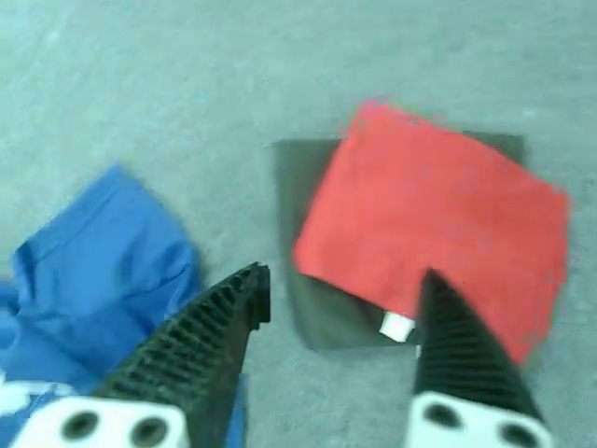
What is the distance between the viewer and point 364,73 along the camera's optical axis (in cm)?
33.5

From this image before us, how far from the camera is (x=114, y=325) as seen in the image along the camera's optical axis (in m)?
0.300

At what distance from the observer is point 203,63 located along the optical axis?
1.089 ft

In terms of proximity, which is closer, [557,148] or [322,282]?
[322,282]

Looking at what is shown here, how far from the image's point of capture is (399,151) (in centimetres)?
29.6

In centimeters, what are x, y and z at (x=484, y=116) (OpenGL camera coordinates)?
(15.0, 8.0, -33.4)

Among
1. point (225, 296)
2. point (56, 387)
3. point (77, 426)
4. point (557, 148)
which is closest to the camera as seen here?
point (77, 426)

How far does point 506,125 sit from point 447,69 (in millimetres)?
64

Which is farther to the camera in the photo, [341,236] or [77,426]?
[341,236]

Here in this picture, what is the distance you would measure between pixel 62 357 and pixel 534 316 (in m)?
0.305

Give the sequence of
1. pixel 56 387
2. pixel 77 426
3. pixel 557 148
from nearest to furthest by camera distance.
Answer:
1. pixel 77 426
2. pixel 56 387
3. pixel 557 148

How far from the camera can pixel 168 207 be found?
1.036 feet

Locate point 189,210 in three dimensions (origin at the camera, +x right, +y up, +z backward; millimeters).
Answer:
(-77, 6, -316)

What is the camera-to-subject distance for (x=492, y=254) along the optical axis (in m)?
0.277

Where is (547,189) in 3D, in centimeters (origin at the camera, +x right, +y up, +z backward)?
(17.7, 2.1, -29.8)

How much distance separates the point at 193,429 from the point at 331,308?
0.213m

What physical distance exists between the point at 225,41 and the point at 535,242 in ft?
0.885

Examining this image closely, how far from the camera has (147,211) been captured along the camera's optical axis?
1.029 feet

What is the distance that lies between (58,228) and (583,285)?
0.391 m

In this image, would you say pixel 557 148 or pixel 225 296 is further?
pixel 557 148

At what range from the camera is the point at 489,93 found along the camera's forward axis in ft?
1.104

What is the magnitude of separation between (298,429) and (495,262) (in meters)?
0.177

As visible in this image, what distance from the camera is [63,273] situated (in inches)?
12.04
